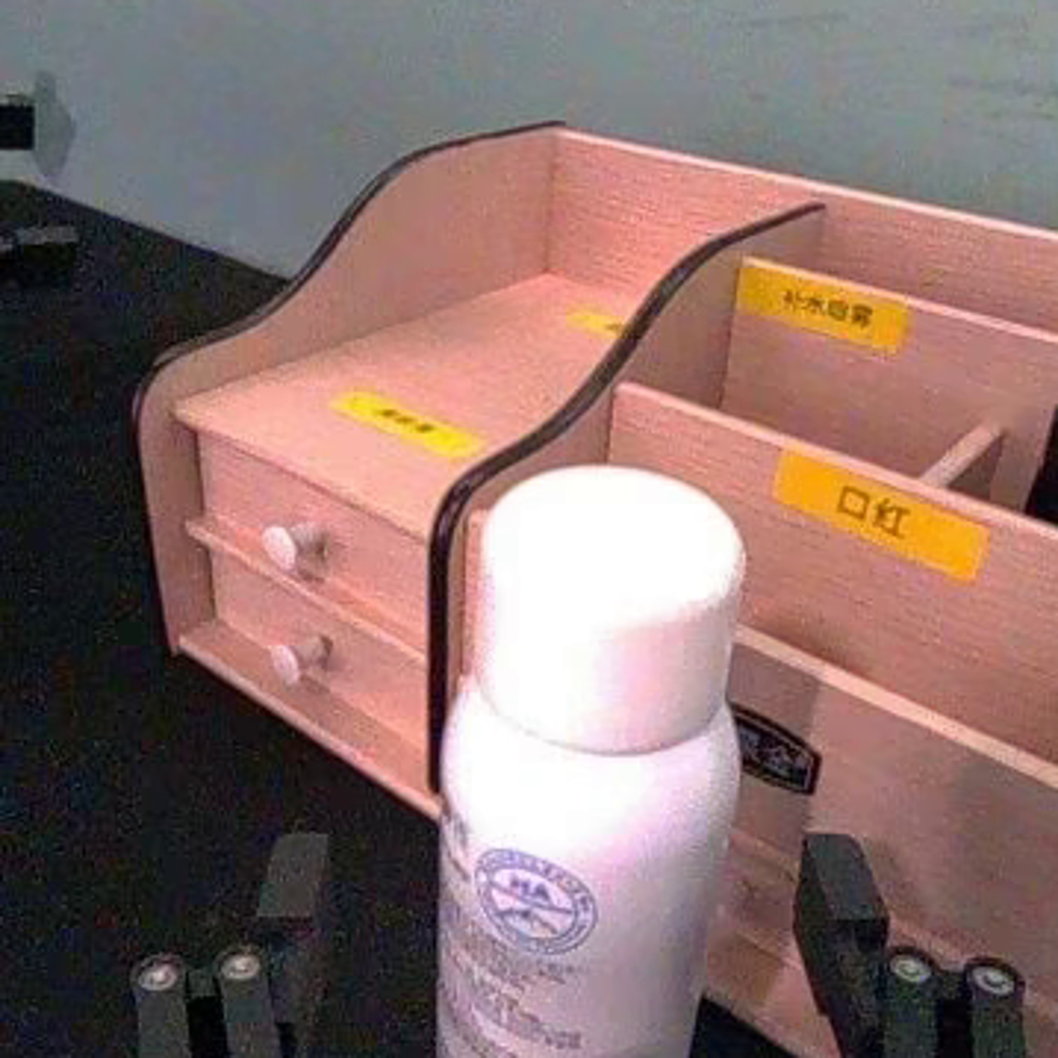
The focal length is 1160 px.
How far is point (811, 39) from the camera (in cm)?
43.4
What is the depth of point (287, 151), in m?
0.652
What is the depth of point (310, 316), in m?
0.357
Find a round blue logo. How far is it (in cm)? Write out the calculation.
Pixel: (534, 903)
Edges: (475, 875), (591, 933)
Size in the image = sqrt((591 - 475)^2 + (933 - 875)^2) = 130 px
Real size ≈ 1.8 cm
Depth = focal length * real size / size in the image = 1160 * 1.8 / 130 = 16.1 cm
